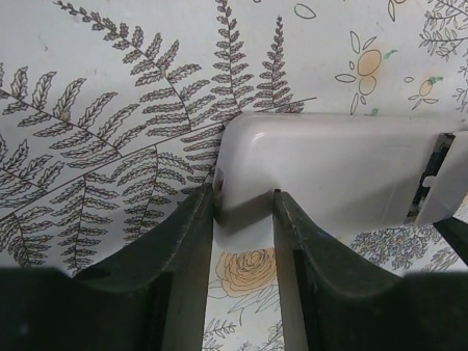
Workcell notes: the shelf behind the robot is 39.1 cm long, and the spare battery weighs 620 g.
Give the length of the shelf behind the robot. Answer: 39.1 cm
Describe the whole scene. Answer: Two dark gripper fingers reach in from the bottom edge and meet the end of a smooth, pale, rounded rectangular object. It lies on a light surface printed with dark fern-like leaves and tan-yellow round shapes. A black part and a grey piece are visible at the object's far end on the right.
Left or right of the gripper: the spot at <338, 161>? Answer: Right
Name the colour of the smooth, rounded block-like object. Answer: White or pale grey
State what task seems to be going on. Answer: Grasping or handling the pale rectangular object
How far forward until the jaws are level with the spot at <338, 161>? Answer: Approx. 1.5 centimeters
